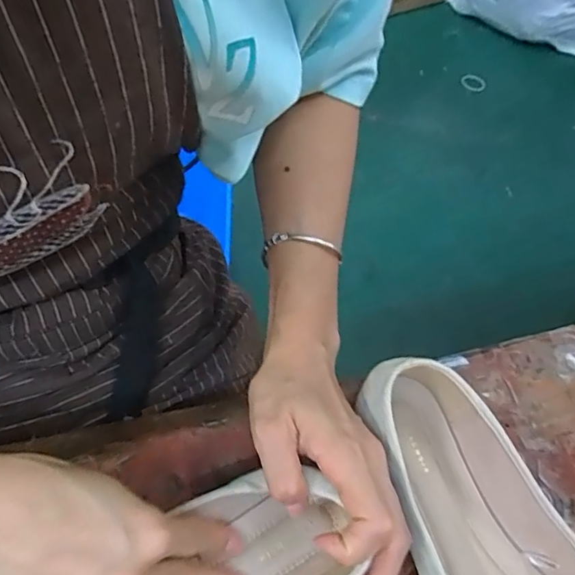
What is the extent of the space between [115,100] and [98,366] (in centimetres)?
19.3

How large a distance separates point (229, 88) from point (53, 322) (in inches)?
6.96

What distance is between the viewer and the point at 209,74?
237mm

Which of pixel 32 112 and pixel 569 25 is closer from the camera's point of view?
pixel 32 112

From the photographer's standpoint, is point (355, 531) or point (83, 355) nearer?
point (355, 531)

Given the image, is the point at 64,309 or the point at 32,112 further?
the point at 64,309

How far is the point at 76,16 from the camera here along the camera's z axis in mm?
184

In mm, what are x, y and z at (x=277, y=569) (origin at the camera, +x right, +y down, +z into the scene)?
(-6, 157, 285)

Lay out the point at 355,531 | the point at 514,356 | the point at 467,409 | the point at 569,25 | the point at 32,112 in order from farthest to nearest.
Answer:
the point at 569,25 > the point at 514,356 > the point at 467,409 > the point at 355,531 > the point at 32,112

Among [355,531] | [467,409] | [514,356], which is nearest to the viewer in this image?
[355,531]

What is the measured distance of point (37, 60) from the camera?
18.6 cm

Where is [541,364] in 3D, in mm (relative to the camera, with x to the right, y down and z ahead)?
(177, 57, 399)

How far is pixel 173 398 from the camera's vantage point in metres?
0.388

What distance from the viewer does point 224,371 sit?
1.383 ft

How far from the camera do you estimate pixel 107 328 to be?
0.357 m

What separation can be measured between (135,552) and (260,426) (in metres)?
0.094

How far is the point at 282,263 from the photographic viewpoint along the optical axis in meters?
0.344

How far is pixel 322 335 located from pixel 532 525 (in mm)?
158

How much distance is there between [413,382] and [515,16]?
1919 mm

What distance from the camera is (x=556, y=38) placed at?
1.957 m

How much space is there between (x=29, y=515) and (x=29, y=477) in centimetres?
1.6

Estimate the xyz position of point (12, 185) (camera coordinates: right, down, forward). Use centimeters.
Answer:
(-10.8, -3.9, 20.8)

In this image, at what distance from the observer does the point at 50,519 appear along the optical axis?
0.205 meters
